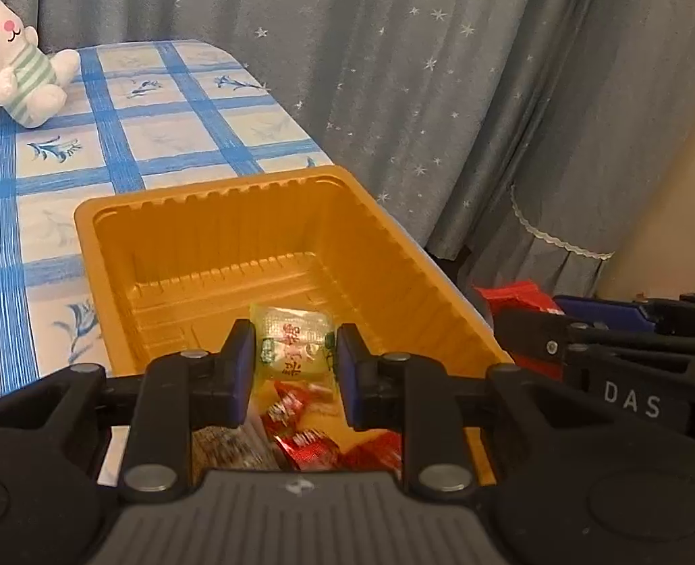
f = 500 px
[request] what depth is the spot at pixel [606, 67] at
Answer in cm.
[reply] 95.6 cm from the camera.
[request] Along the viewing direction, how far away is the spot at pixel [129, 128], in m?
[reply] Close to 0.469 m.
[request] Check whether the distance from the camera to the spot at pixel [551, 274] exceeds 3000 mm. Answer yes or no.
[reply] no
